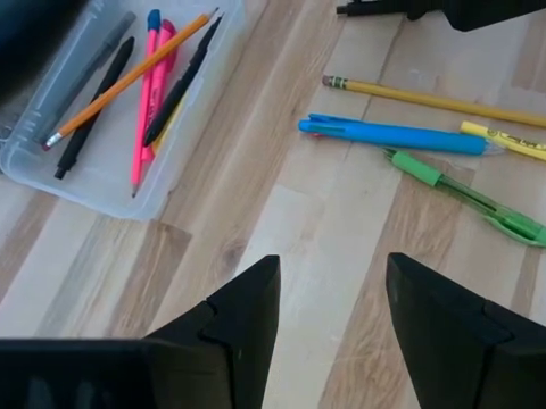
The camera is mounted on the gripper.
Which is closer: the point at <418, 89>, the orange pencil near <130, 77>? The point at <418, 89>
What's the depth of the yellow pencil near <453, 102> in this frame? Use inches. About 10 in
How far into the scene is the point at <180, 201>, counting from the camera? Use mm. About 300 mm
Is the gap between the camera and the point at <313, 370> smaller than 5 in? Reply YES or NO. NO
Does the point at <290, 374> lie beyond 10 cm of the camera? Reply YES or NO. YES
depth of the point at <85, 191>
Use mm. About 321 mm
